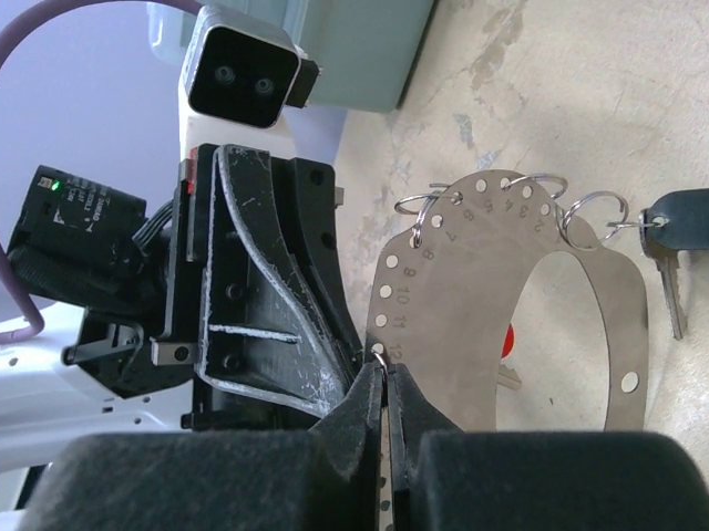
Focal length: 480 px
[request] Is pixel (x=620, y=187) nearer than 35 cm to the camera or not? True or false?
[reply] true
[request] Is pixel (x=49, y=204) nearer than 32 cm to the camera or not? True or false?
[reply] true
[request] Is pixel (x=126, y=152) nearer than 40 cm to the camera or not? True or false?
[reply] false
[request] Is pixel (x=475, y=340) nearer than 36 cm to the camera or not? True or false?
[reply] true
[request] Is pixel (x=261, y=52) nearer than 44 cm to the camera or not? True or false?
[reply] true
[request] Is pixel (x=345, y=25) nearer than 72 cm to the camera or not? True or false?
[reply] true
